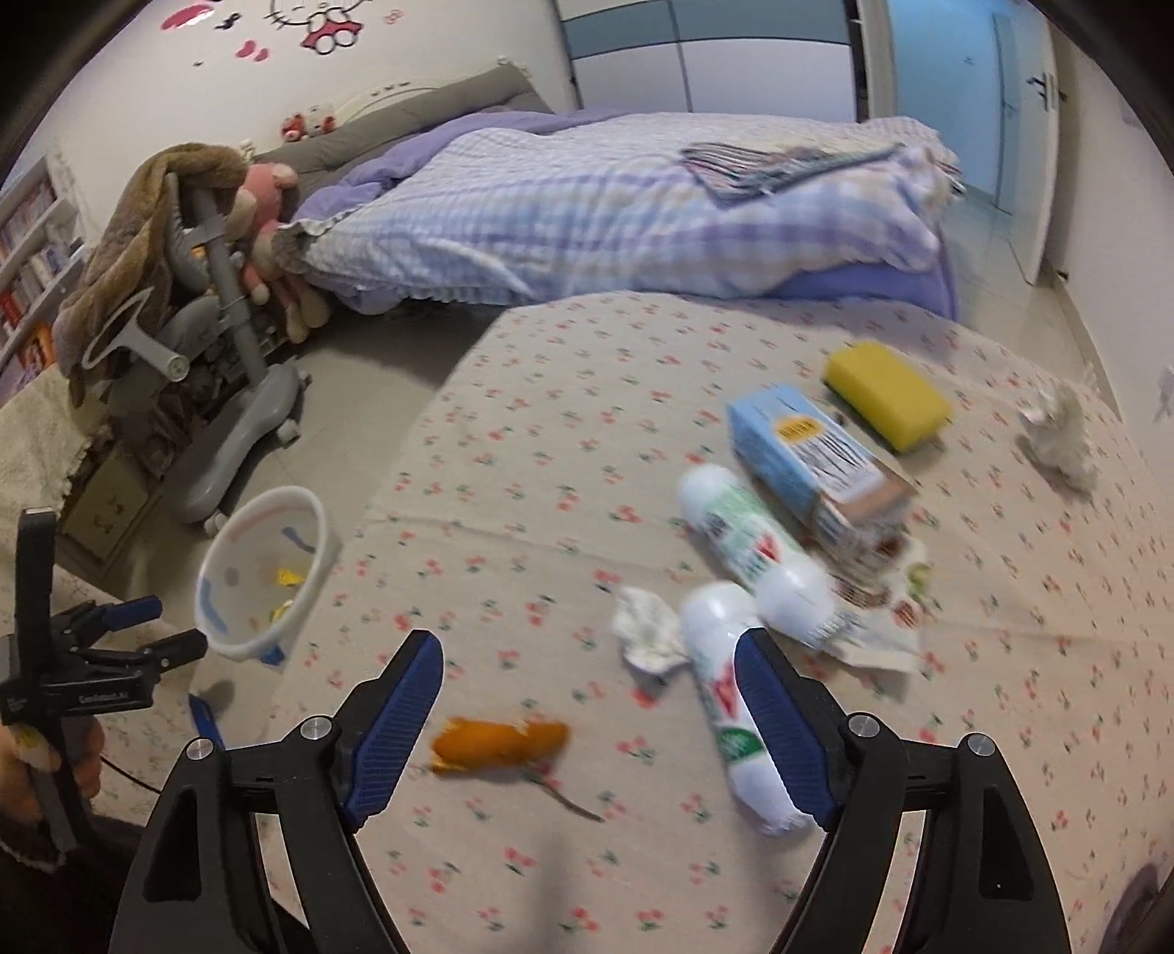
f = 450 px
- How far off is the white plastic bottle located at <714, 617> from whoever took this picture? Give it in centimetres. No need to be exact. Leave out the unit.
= 19
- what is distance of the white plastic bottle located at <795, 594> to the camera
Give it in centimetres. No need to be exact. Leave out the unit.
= 18
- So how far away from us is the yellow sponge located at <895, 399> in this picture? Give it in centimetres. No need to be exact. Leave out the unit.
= 24
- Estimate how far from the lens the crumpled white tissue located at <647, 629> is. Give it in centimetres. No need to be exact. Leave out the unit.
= 21
